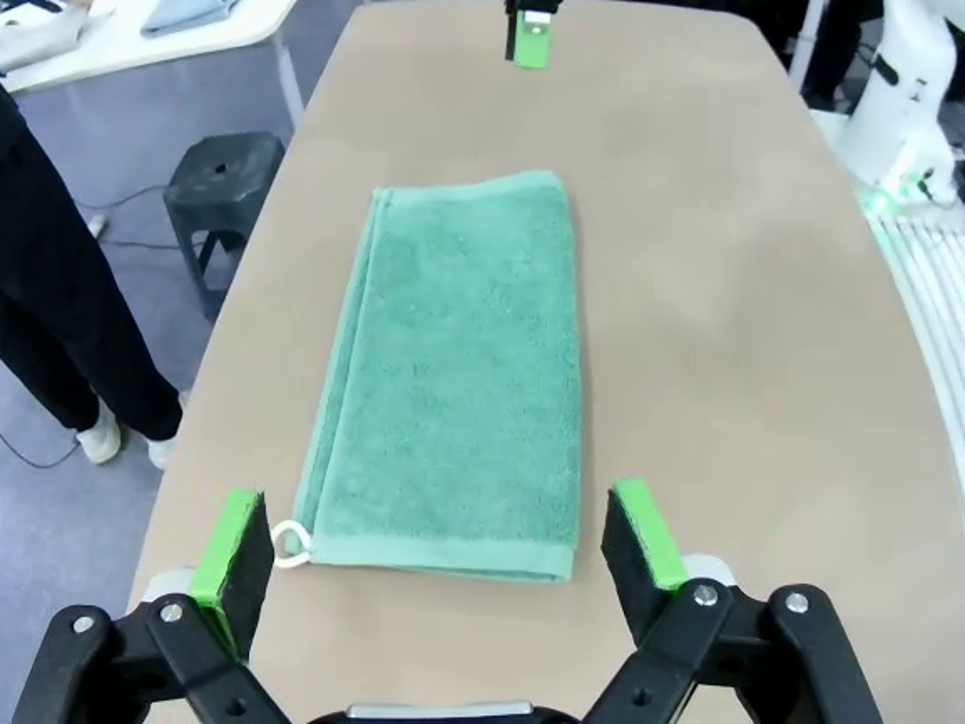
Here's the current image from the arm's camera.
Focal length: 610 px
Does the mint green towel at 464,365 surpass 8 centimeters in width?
yes
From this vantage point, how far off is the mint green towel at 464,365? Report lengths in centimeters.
approx. 43.2 centimeters
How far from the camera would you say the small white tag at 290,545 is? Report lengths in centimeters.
approx. 36.3 centimeters
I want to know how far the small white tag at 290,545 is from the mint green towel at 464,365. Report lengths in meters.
approx. 0.174 meters
